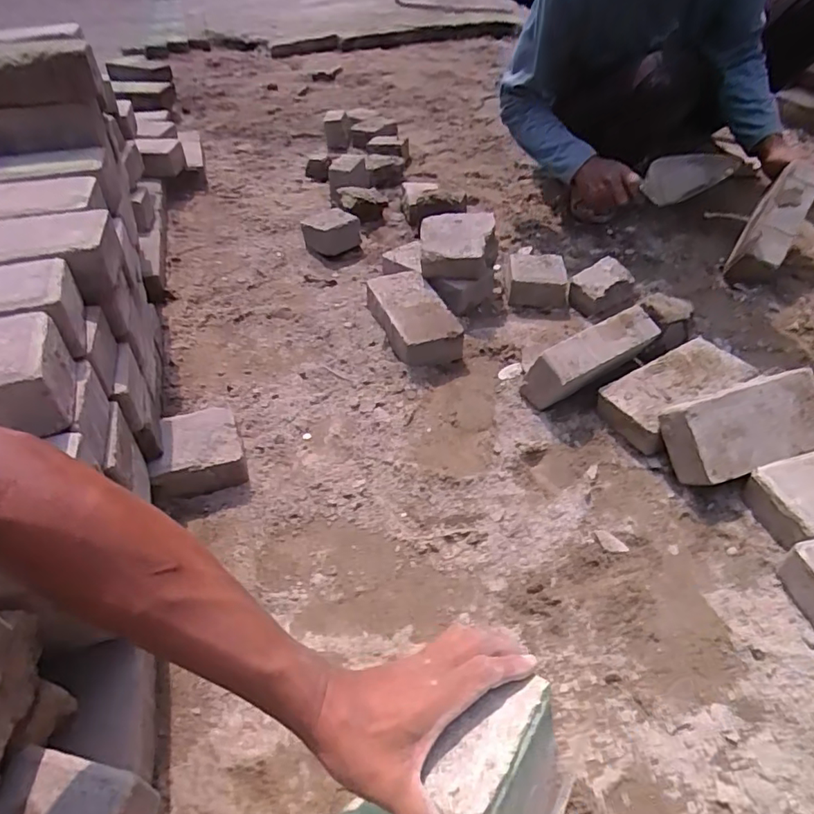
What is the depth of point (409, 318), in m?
0.933
